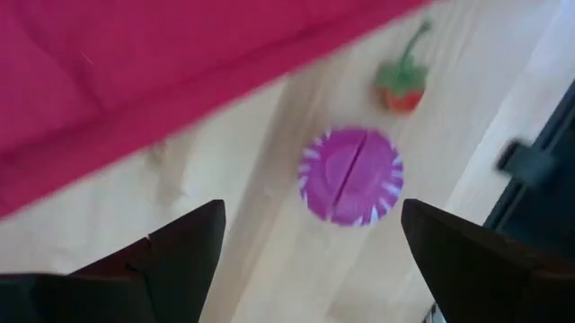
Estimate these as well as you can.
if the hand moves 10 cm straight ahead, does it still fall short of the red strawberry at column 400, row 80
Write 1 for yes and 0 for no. 0
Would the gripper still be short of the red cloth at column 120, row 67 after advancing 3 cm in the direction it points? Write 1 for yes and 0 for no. 1
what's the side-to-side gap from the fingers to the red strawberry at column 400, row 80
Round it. right by 5 cm
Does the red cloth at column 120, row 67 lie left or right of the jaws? left
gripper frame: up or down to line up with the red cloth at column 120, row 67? up
